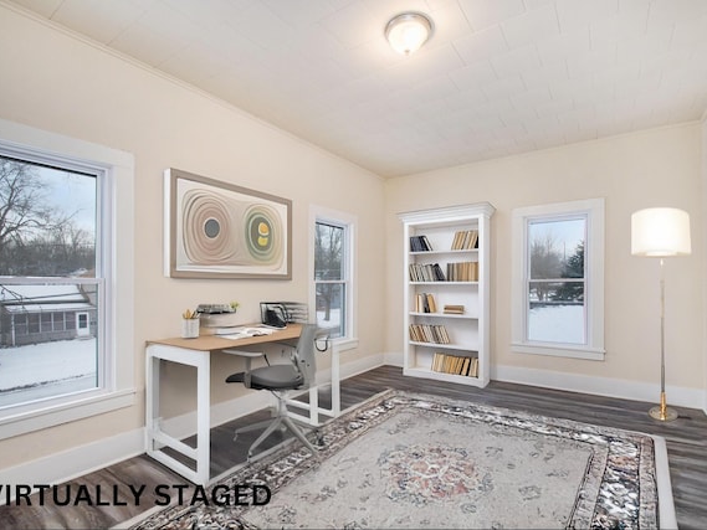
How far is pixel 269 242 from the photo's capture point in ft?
12.0

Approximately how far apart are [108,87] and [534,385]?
483 cm

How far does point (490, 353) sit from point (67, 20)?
481 centimetres

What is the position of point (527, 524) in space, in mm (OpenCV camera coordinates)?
(862, 1284, 1808)

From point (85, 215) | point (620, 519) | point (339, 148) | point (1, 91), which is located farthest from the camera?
point (339, 148)

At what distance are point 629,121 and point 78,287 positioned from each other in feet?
15.9

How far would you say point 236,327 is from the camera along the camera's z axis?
324cm

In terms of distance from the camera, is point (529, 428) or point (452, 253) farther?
point (452, 253)

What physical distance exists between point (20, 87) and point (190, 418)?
2437 mm

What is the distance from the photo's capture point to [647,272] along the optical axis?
145 inches

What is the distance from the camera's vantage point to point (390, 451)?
8.50ft

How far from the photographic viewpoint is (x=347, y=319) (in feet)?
15.7

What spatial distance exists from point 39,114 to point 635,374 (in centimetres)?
537

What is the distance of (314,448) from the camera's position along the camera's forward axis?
260 centimetres

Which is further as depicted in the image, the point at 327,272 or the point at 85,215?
the point at 327,272

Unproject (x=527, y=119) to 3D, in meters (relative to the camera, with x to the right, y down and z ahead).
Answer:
(1.68, -1.40, 3.53)

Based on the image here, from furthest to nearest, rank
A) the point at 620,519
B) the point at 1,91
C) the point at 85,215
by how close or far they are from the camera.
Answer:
the point at 85,215, the point at 1,91, the point at 620,519

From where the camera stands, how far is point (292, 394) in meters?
3.82

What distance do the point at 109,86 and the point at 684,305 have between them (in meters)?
5.21

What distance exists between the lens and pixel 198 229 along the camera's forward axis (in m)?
3.06

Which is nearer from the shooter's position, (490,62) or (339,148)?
(490,62)

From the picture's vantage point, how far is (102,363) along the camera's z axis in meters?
2.59

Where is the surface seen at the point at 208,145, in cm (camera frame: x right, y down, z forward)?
(-121, -100, 317)
